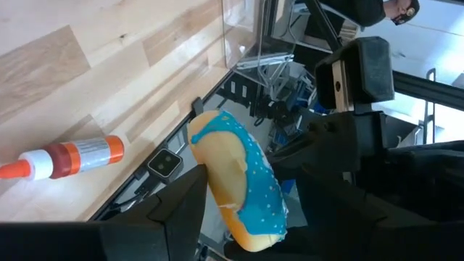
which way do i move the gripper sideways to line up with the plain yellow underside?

left

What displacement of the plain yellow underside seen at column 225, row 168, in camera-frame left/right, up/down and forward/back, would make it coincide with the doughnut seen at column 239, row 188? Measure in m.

0.006 right, then 0.009 down, then 0.001 back

